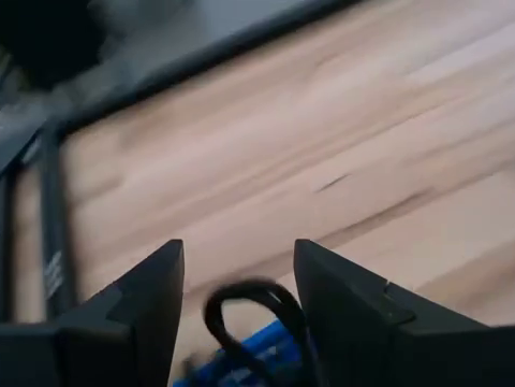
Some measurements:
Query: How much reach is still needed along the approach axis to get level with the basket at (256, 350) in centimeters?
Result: about 2.7 centimeters
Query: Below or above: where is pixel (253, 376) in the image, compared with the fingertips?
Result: below
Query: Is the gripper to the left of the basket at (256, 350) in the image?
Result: yes
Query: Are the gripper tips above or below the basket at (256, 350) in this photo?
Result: above
